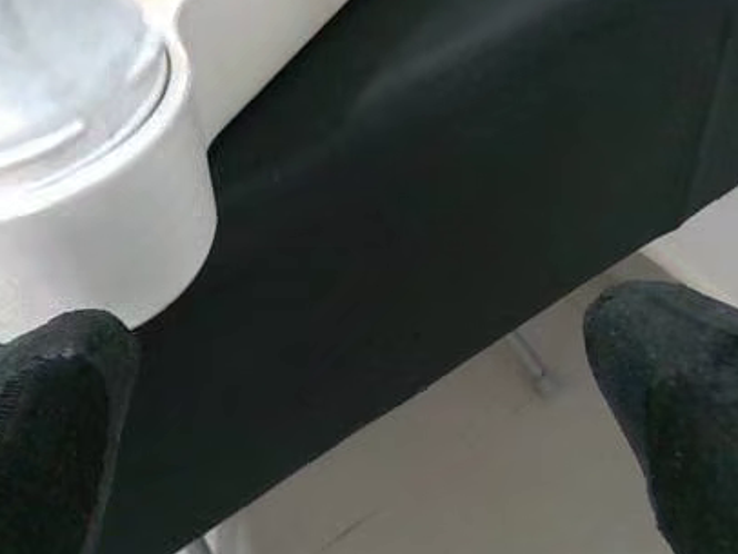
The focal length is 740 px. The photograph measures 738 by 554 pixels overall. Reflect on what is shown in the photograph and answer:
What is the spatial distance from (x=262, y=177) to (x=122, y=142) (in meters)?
0.060

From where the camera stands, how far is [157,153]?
0.455 feet

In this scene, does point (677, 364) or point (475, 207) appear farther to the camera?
point (475, 207)

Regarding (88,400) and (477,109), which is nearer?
(88,400)

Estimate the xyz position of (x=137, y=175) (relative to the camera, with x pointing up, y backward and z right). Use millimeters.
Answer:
(19, -135, -43)

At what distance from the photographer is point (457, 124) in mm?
225

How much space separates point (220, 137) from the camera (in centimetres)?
19.7

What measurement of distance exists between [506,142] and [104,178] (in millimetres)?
147

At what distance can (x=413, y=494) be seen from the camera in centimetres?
88.6

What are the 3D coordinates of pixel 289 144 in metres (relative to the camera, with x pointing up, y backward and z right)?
(0.036, -0.197, -0.021)

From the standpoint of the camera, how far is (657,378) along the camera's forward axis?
85mm

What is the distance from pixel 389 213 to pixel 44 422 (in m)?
0.167

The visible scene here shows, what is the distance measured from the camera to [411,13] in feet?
0.733

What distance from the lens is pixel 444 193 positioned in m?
0.240

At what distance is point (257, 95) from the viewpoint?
206mm

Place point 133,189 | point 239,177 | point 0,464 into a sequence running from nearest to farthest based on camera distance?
point 0,464, point 133,189, point 239,177

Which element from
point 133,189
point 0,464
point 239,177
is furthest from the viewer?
point 239,177

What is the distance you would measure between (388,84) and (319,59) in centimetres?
2.2

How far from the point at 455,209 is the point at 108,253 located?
133mm

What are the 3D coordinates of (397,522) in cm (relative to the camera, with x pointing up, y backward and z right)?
(-28.1, -87.0, 3.1)

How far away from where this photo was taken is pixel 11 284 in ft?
0.469

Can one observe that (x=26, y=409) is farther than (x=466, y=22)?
No
